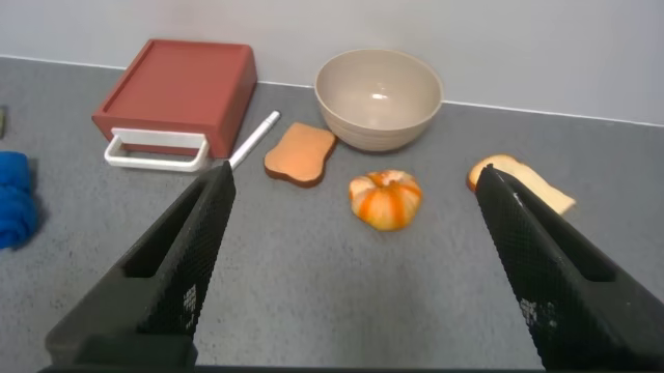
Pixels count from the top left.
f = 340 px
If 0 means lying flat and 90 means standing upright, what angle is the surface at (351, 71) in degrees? 64
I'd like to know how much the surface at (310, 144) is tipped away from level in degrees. 0
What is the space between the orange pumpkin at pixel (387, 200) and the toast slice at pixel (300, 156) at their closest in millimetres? 44
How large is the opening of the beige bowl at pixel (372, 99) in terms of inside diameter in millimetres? 186
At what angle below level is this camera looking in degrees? 54
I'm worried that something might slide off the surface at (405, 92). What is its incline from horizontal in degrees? 58
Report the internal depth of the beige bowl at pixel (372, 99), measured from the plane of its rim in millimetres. 81
